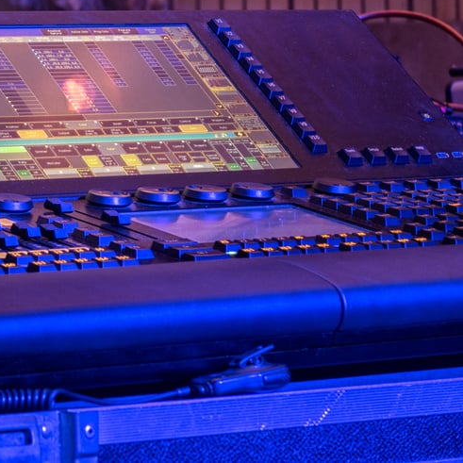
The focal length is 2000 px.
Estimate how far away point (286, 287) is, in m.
1.875
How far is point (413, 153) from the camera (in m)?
2.378
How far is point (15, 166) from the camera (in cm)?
221.9
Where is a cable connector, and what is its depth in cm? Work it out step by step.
Position in the image: (244, 376)
Edge pixels: (191, 388), (287, 367)
Apparent span = sqrt((287 - 191)**2 + (388 - 367)**2) = 98 px
Physical span ~ 9.1 cm
Depth = focal length * physical span / apparent span = 2000 * 9.1 / 98 = 185.7 cm
